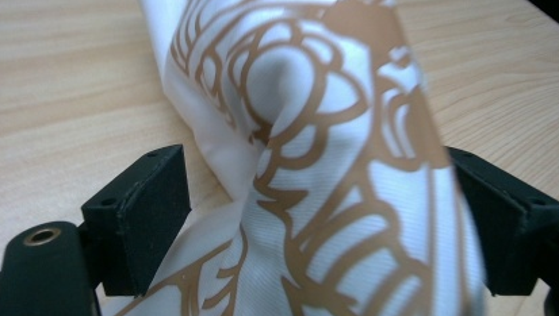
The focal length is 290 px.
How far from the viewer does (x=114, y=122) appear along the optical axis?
140 millimetres

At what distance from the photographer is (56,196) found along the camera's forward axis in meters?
0.117

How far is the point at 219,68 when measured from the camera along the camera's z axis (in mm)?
80

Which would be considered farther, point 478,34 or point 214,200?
point 478,34

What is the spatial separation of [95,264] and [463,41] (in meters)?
0.307

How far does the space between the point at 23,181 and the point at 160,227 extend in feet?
0.257

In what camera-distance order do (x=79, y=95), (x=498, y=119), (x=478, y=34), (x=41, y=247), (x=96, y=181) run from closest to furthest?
1. (x=41, y=247)
2. (x=96, y=181)
3. (x=79, y=95)
4. (x=498, y=119)
5. (x=478, y=34)

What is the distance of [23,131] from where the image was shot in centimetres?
12.8

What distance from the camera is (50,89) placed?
142 mm

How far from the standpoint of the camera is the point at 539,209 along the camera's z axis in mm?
62

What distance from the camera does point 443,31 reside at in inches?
10.11

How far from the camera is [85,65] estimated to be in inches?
6.07

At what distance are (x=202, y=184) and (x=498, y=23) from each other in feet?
1.091

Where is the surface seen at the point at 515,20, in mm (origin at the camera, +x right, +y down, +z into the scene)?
(245, -143, 302)

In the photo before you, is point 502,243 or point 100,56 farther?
point 100,56

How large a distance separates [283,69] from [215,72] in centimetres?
3.0

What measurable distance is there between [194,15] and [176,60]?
1.5 centimetres

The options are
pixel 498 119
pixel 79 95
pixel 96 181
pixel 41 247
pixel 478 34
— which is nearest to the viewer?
pixel 41 247

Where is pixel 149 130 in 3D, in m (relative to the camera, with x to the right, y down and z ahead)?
(-0.063, -0.013, 0.142)

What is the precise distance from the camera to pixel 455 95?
21.1 centimetres

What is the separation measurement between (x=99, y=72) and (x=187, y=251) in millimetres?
112

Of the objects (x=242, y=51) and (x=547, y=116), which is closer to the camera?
(x=242, y=51)

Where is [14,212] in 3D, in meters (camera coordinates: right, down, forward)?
(-0.100, 0.021, 0.111)
